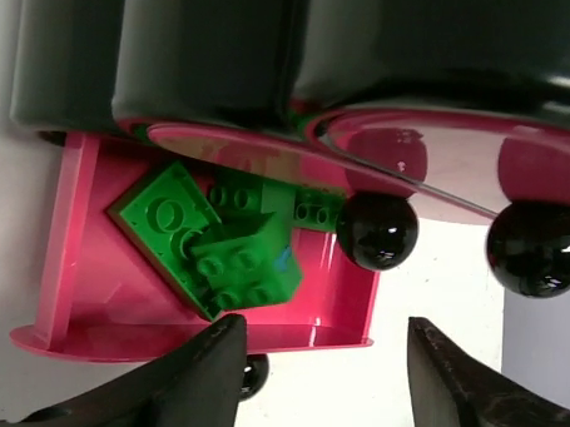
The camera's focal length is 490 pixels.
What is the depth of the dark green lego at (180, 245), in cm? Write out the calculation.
True size: about 3.2 cm
Edges: (156, 267), (216, 215)
Size in pixels = sqrt((216 - 156)^2 + (267 - 215)^2) = 79 px
Distance = focal length * true size / size in pixels = 490 * 3.2 / 79 = 19.8 cm
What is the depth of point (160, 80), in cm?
10.4
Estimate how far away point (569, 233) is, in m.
0.136
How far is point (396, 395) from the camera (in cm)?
41.0
